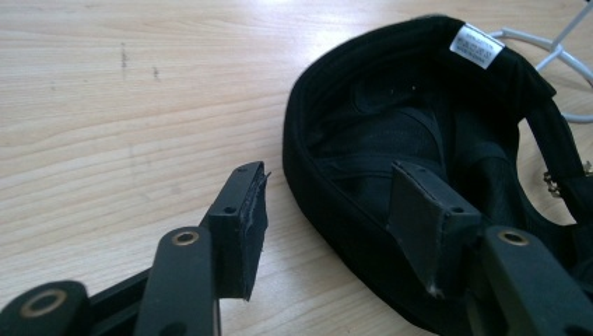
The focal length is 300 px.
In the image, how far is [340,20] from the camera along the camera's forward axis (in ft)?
1.01

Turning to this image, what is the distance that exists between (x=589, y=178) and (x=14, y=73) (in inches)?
15.04

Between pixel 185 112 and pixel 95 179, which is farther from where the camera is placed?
pixel 185 112

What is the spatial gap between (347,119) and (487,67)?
102mm

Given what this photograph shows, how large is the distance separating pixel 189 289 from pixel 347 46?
0.17 meters

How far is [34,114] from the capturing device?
0.18 meters

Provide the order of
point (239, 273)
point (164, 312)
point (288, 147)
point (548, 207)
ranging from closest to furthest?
point (164, 312)
point (239, 273)
point (288, 147)
point (548, 207)

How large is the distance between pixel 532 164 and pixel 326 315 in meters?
0.21

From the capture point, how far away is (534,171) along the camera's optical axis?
232 mm

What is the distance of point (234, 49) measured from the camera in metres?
0.25

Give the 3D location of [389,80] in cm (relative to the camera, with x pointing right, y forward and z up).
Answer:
(6.6, 21.7, 6.3)

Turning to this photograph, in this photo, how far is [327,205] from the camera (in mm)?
120

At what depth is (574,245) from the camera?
0.19 metres

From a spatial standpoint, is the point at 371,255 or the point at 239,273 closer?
the point at 239,273

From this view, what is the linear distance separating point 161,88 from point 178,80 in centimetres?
1.4

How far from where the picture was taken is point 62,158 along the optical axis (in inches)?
6.75

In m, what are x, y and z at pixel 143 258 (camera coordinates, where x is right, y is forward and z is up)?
(-0.076, 0.149, -0.044)

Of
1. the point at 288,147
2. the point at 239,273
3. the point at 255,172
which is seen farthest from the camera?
the point at 288,147

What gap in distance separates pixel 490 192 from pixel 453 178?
27mm

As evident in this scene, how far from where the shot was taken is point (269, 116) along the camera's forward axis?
0.22 meters

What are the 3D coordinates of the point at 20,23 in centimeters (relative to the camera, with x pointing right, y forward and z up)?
(-20.7, 22.7, 10.9)

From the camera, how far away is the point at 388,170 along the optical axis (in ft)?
0.60

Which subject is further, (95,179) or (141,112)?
(141,112)
